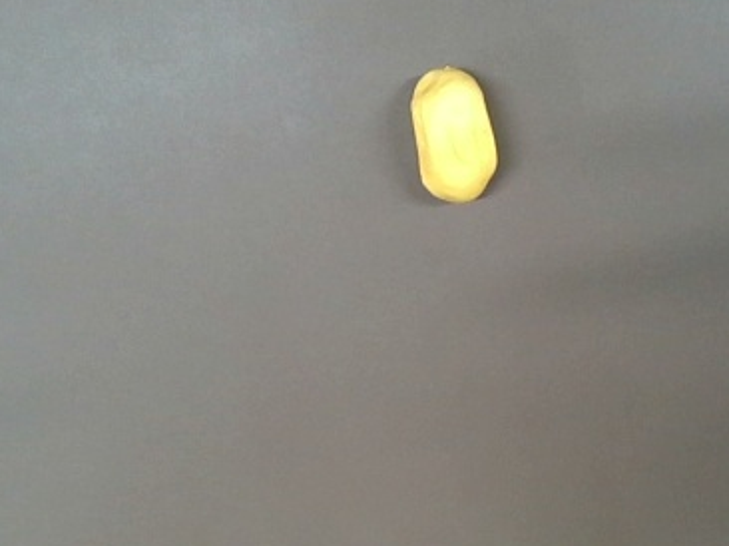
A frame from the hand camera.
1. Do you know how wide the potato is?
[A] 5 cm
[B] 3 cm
[A] 5 cm
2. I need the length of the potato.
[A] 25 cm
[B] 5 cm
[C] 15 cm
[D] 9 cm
[D] 9 cm
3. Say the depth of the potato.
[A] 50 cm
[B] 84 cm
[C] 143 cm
[A] 50 cm
